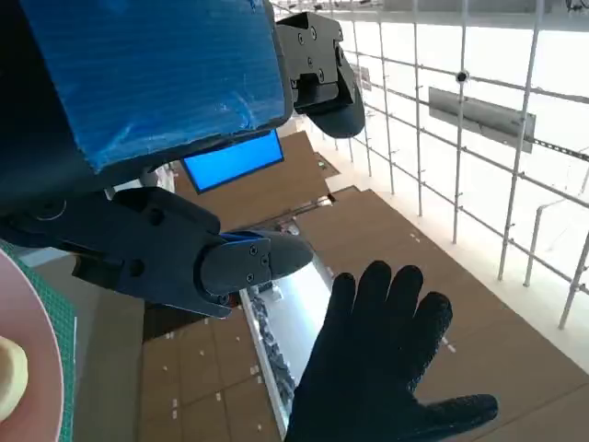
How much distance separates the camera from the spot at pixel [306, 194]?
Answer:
3.00 m, roughly.
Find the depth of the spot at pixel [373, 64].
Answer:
It's roughly 4.28 m from the lens.
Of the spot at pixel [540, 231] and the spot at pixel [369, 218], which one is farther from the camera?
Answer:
The spot at pixel [369, 218] is farther.
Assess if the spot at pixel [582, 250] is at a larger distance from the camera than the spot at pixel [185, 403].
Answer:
Yes.
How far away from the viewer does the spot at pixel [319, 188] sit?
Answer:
3.03 m or so.
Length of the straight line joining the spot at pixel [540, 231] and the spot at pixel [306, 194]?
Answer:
Looks like 1.84 m.
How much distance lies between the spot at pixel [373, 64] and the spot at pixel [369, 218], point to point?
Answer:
Straight line: 2.08 m.
